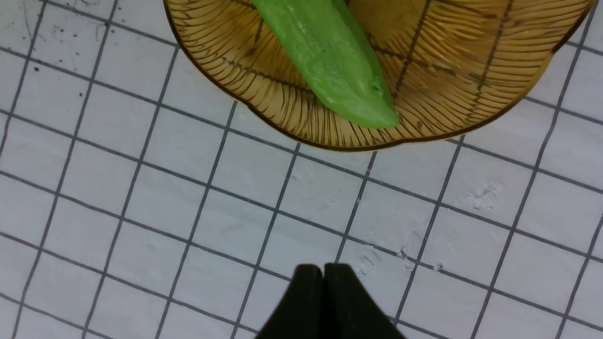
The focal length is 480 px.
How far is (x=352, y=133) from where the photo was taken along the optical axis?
28.7 centimetres

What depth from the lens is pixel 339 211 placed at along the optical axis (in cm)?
31.3

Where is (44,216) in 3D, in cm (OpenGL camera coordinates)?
(-17.8, -3.3, -33.4)

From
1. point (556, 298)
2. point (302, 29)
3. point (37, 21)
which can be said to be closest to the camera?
point (302, 29)

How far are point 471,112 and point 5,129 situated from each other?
0.310 metres

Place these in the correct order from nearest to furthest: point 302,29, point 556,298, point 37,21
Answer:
point 302,29, point 556,298, point 37,21

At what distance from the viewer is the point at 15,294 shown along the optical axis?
13.31 inches

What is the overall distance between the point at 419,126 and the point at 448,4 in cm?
8.4

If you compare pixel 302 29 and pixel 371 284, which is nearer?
pixel 302 29

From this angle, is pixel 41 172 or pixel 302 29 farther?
pixel 41 172

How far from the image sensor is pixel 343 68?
0.264 metres

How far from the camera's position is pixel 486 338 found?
11.96 inches

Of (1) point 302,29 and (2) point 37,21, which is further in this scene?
(2) point 37,21

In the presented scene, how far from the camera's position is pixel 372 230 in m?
0.310

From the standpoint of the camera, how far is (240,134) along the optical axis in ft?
1.045

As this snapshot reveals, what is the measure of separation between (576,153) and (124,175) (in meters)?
0.293

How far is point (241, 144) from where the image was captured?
318mm

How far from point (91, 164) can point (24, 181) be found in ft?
0.166

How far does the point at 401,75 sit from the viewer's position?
1.002 ft

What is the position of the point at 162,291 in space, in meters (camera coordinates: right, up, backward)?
(-0.094, -0.083, -0.326)

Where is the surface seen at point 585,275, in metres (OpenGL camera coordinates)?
(0.177, -0.066, -0.297)

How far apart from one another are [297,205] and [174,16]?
13.9 centimetres

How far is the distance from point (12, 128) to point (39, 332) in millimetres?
144
